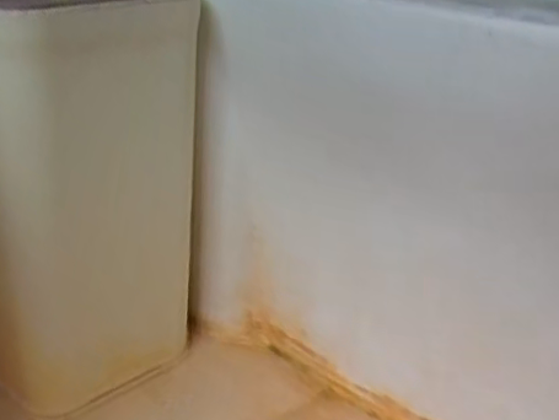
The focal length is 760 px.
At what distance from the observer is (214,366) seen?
0.799 metres

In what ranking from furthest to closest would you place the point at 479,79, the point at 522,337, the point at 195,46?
the point at 195,46, the point at 522,337, the point at 479,79

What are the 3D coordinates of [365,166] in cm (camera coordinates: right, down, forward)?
(7.4, -3.7, 65.4)

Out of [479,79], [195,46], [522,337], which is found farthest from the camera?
[195,46]

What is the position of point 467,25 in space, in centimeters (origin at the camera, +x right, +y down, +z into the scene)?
(12.4, -12.2, 50.5)

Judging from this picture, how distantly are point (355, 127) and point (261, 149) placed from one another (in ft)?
0.366

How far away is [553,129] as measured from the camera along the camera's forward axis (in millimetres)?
523

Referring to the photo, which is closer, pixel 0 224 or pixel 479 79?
pixel 479 79

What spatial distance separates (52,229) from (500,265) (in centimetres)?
38.5

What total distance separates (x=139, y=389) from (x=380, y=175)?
0.326m

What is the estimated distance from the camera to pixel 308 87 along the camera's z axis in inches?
25.03

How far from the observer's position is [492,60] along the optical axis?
0.512 meters

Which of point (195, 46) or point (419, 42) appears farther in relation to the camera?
point (195, 46)

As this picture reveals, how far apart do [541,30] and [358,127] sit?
0.600 ft

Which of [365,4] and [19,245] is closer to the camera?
[365,4]

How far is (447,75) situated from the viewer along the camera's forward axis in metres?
0.542

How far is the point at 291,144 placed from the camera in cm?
68.6

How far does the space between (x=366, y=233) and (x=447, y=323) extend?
0.106m

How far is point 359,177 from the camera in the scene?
665 mm

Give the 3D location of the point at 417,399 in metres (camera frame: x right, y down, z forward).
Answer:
(0.128, 0.176, 0.710)

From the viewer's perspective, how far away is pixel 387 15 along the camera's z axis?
53.5 cm

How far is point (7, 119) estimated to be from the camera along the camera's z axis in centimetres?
60.5

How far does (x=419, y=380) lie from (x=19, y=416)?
0.374 metres
